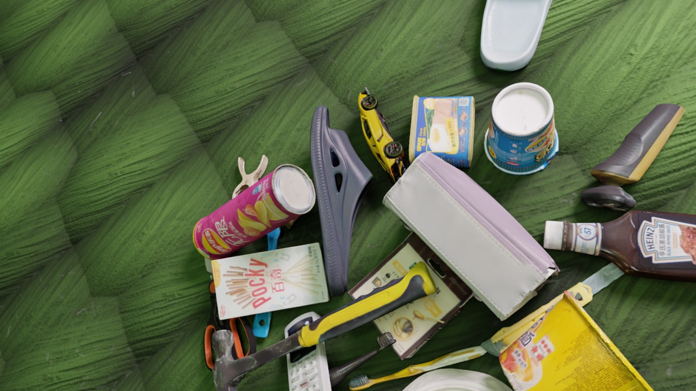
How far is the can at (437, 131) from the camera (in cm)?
70.2
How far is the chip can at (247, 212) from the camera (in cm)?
69.7
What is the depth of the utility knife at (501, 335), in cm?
61.6
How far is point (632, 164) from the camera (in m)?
0.59
